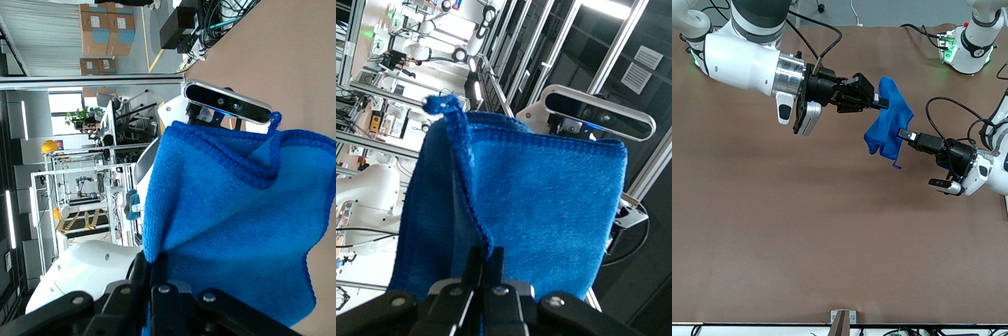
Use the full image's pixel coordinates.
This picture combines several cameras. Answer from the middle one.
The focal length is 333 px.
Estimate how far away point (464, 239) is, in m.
0.159
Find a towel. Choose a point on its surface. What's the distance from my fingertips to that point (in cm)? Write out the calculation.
Where the fingertips would meet: at (486, 278), depth ≈ 16.4 cm
Towel: at (530, 202), depth ≈ 18.0 cm
Forward = object depth - fingertip depth = 18.0 - 16.4 = 1.6 cm
Right of the fingertips ≈ 2.3 cm
Down from the fingertips ≈ -3.6 cm
Straight-line distance = √(forward² + right² + down²) = √(1.6² + 2.3² + (-3.6)²) = 4.6 cm
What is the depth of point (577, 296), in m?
0.198
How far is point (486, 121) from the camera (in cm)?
18.8
